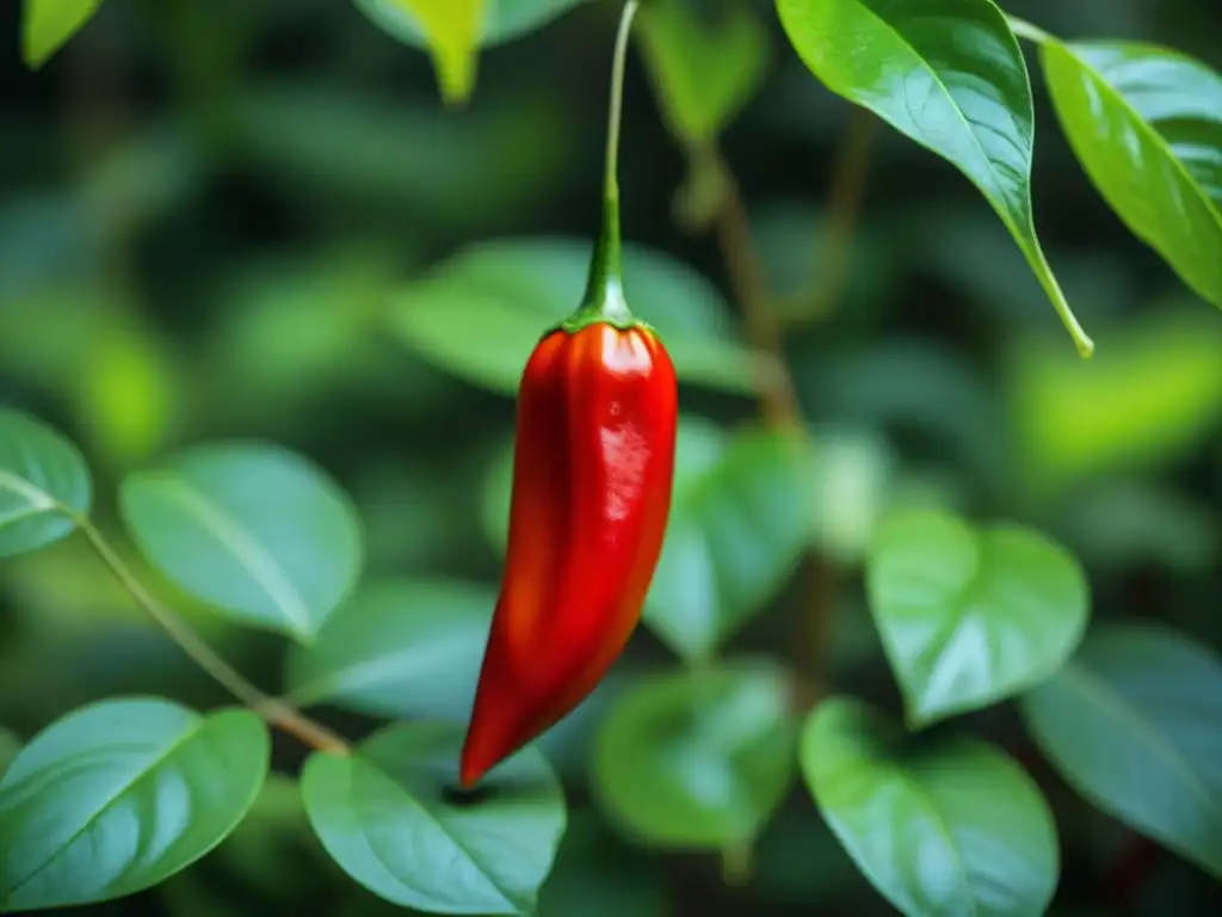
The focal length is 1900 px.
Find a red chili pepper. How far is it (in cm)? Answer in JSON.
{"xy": [576, 528], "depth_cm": 33.1}
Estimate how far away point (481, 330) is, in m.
0.45
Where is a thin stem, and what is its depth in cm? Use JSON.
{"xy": [754, 300], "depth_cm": 47.5}
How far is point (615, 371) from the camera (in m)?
0.33
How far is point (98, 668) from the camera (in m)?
0.59
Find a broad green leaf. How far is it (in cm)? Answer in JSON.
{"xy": [543, 295], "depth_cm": 46.1}
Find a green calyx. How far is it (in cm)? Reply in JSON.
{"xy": [605, 282], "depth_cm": 34.1}
